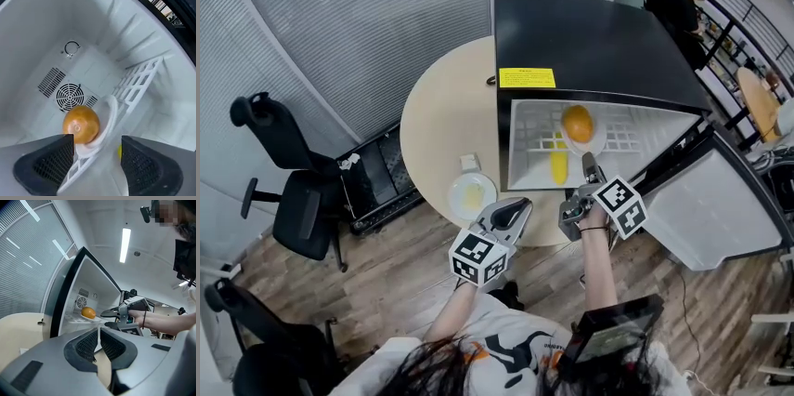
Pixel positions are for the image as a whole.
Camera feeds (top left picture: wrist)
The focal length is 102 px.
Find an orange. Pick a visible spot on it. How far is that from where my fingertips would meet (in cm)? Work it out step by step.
Where the fingertips would meet: pixel (90, 135), depth ≈ 10.7 cm
Orange: pixel (81, 124), depth ≈ 15.9 cm
Forward = object depth - fingertip depth = 15.9 - 10.7 = 5.2 cm
Right of the fingertips ≈ -1.9 cm
Down from the fingertips ≈ 0.7 cm
Total distance = sqrt(forward^2 + right^2 + down^2) = sqrt(5.2^2 + (-1.9)^2 + 0.7^2) = 5.6 cm
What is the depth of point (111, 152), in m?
0.30
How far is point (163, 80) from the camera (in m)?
0.22
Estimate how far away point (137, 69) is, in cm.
24.0
